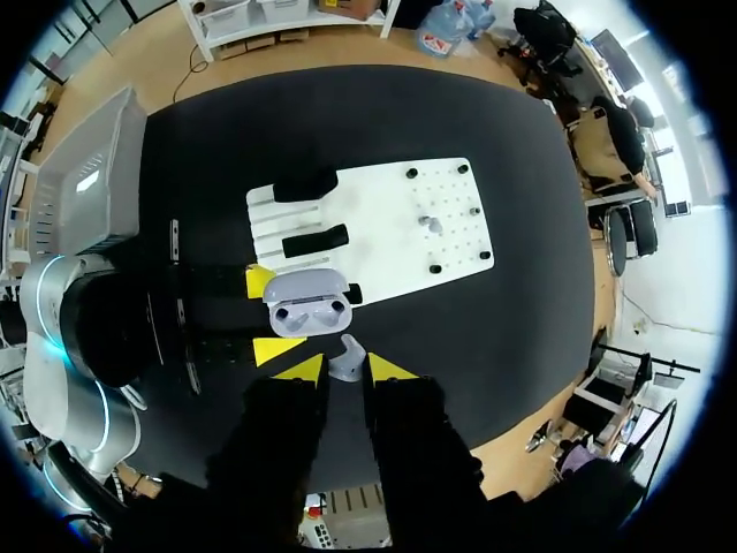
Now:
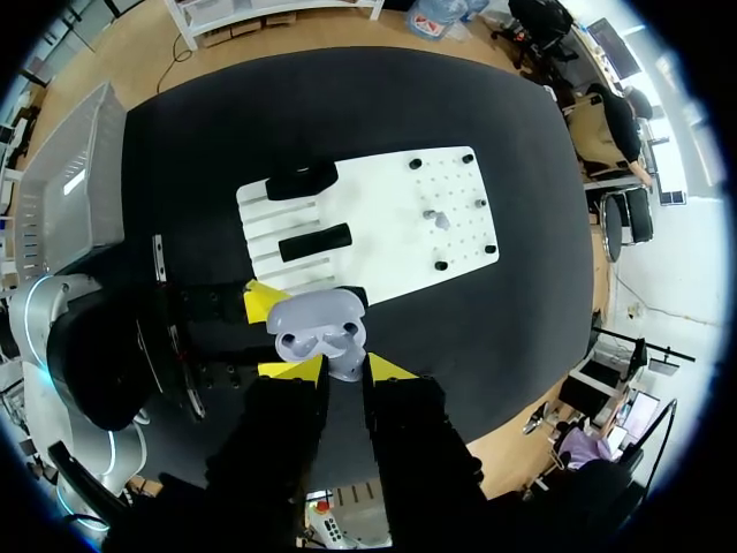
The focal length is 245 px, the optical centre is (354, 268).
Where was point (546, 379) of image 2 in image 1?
[546, 390]
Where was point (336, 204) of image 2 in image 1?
[337, 208]
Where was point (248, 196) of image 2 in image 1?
[257, 198]
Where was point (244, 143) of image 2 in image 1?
[256, 151]
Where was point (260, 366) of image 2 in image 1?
[256, 342]
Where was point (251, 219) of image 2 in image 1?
[259, 219]
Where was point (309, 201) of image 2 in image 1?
[312, 205]
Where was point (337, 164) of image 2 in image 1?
[339, 172]
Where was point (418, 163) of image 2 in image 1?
[414, 172]
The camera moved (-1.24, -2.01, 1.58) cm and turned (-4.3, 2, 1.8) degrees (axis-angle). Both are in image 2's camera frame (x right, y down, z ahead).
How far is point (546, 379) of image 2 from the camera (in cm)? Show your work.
Same point in image 1: (546, 390)
Lens distortion: too large to triangulate
Depth by eye ~ 34.4 cm
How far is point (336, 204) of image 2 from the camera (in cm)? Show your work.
Same point in image 1: (337, 208)
Lens distortion: small
Without the rotation = (337, 208) rotated by (4.3, -2, -1.8) degrees = (326, 189)
Parallax in y = 189 - 204 = -15 px
Pixels from centre = 189 - 268 = -79 px
Depth = (focal length * move down - pixels from centre * move ahead) / parallax = (245 * (-2.01) - (-79) * 1.58) / (-15) = (-492.45 - (-124.82)) / (-15) = -367.63 / (-15) = 24.5 cm
